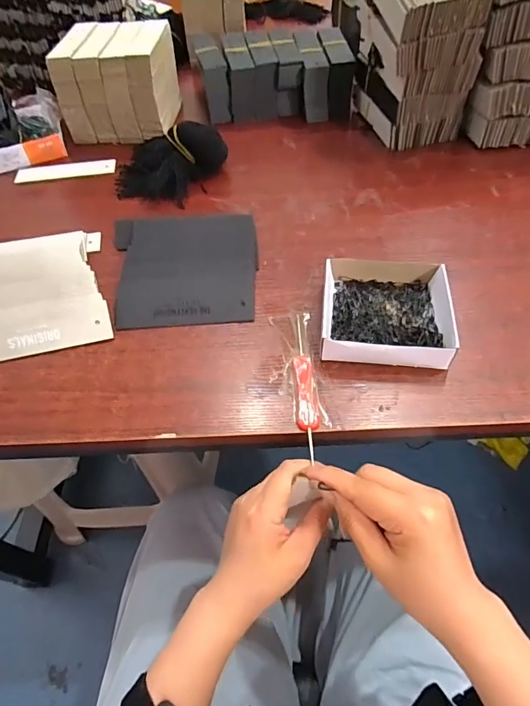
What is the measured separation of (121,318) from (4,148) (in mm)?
350

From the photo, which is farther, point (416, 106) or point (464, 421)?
point (416, 106)

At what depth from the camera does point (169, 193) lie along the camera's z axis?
1.627ft

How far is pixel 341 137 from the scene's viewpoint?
0.60 m

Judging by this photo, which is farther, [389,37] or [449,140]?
[449,140]

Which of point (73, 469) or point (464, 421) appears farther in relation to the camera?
point (73, 469)

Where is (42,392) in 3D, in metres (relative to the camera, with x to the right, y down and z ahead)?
(-0.179, 0.032, 0.344)

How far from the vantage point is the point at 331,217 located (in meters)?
0.47

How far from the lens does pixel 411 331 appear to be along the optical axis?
360mm

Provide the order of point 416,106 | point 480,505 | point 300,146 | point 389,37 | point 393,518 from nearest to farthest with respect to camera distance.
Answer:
point 393,518, point 389,37, point 416,106, point 300,146, point 480,505

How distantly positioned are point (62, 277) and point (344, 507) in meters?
0.32

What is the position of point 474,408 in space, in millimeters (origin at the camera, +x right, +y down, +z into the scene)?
(158, 42, 322)

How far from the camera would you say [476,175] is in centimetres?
51.2

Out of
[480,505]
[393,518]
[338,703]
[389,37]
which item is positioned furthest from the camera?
[480,505]

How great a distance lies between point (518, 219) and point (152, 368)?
40.4 centimetres

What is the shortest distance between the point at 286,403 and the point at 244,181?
32.9 cm

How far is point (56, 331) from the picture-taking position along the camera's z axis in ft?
1.23

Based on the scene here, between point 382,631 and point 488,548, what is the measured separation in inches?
29.33

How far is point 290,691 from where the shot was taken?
429 millimetres

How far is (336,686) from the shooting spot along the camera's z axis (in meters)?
0.41

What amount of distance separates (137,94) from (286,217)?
0.28 meters

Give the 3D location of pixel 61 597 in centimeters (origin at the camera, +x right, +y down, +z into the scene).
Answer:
(-43.8, 52.6, 91.6)

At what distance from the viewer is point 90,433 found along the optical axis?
324 millimetres
